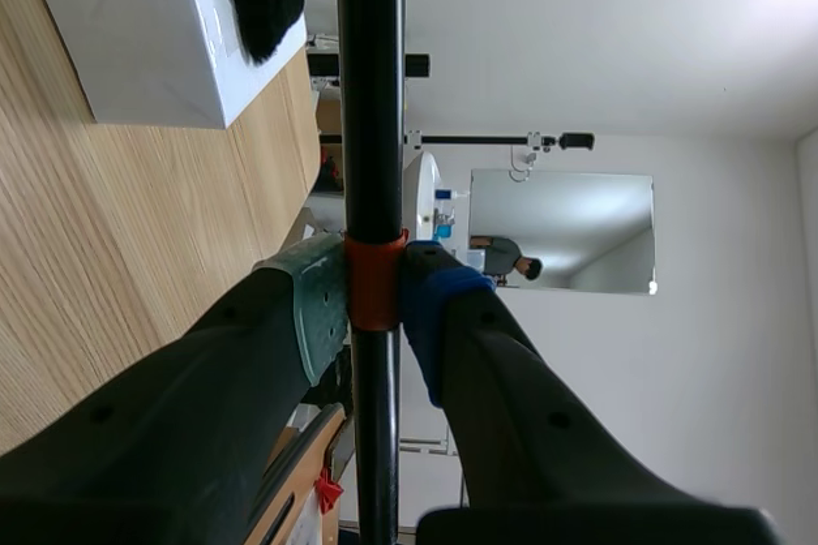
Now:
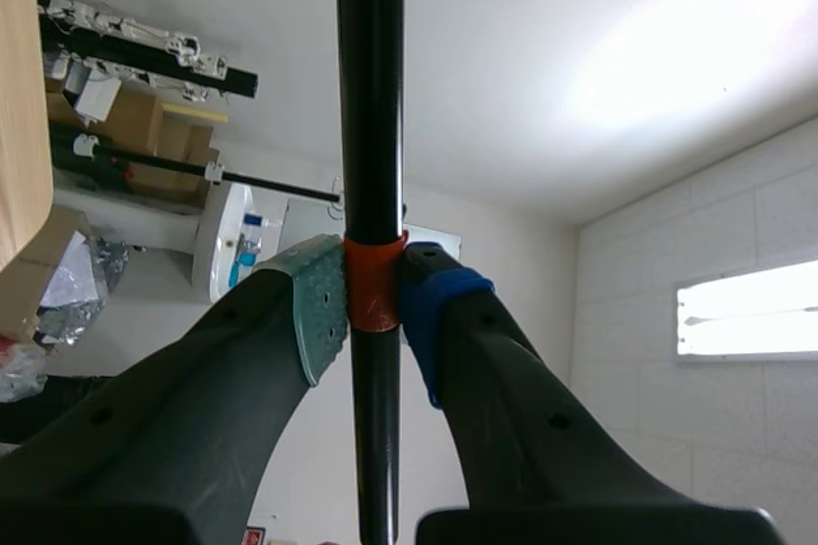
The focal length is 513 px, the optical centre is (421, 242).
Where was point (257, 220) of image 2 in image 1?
[447, 194]
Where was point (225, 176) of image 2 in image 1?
[424, 140]
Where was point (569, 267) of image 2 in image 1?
[790, 189]
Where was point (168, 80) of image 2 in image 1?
hidden
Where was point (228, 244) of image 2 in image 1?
[426, 219]
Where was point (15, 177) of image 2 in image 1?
[300, 134]
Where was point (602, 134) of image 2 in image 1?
[811, 21]
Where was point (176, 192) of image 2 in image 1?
hidden
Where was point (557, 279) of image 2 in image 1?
[776, 204]
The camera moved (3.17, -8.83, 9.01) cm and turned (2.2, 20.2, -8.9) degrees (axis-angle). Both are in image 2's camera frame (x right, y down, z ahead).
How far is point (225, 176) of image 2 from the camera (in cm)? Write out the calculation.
Match in image 1: (424, 140)
Lens distortion: small
Corrected for the turn = (424, 140) rotated by (-2.2, -20.2, 8.9) degrees = (253, 142)
Parallax in y = 142 - 176 = -34 px
Pixels from centre = 142 - 242 = -100 px
Depth = (focal length × move down - pixels from centre × move ahead) / parallax = (513 × (-8.83) - (-100) × 9.01) / (-34) = (-4529.79 - (-901)) / (-34) = -3628.79 / (-34) = 106.7 cm
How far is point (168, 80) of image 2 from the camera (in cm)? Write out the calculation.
Match in image 1: hidden, so can't triangulate
Depth by eye ≈ 166.6 cm
